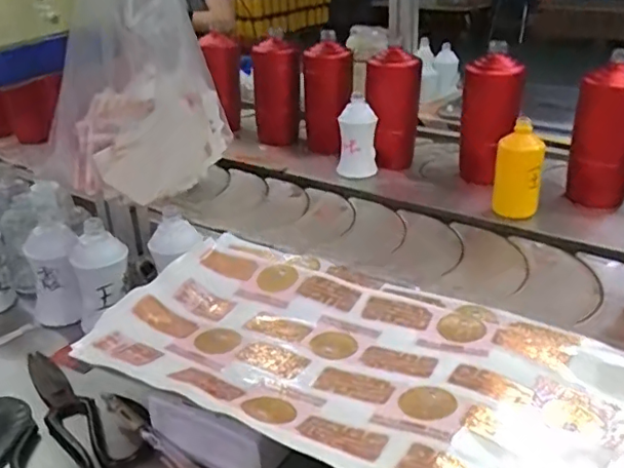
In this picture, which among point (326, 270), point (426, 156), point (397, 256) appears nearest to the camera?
point (326, 270)

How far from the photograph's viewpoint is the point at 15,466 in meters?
0.453

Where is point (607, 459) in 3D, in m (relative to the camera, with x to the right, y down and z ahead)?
(0.192, 0.146, 0.389)

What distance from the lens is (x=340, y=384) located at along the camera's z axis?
461mm

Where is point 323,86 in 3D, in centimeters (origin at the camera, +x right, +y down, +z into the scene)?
(2.0, -25.0, 101.9)

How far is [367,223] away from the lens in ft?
2.562

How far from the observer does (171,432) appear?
1.543 feet

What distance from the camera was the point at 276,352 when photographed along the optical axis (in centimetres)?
50.4

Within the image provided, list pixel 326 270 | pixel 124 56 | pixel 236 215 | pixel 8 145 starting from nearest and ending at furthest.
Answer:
pixel 124 56 → pixel 326 270 → pixel 236 215 → pixel 8 145

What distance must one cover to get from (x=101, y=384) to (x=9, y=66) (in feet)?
0.904

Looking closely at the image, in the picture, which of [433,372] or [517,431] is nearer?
[517,431]

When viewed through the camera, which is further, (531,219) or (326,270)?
(531,219)

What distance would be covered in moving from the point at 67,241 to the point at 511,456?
0.451 metres

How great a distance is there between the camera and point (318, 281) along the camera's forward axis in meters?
0.586

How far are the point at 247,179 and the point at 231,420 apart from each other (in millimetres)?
522

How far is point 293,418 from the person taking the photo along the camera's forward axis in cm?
42.2

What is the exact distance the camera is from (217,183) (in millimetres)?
903

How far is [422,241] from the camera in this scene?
729mm

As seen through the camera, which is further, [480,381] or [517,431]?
[480,381]

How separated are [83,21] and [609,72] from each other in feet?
2.007

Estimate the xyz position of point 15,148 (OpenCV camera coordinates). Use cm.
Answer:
(-53.0, -15.3, 107.3)

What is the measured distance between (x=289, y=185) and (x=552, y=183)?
1.244 ft

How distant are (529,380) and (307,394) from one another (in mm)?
169
